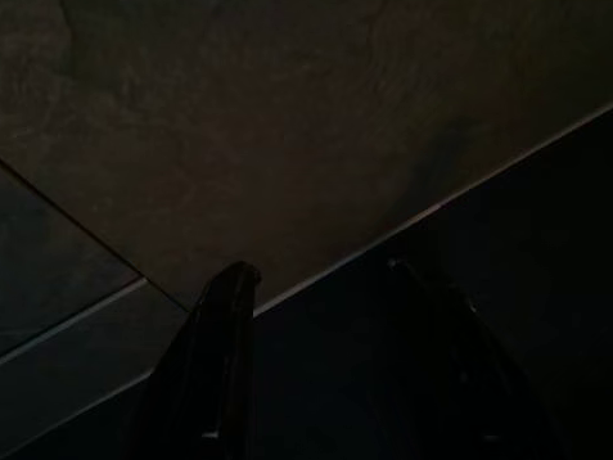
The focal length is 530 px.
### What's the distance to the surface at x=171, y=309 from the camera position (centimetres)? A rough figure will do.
~53 centimetres

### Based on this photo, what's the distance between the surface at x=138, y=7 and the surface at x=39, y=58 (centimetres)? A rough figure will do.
~5 centimetres

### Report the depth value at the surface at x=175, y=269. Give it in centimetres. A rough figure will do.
~46 centimetres

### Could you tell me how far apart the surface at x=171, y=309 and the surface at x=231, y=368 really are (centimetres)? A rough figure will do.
~48 centimetres

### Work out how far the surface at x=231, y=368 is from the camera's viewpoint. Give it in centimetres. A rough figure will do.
~8 centimetres

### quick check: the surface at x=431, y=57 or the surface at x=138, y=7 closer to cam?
The surface at x=138, y=7

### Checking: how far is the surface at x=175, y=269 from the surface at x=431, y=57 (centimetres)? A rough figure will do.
~28 centimetres

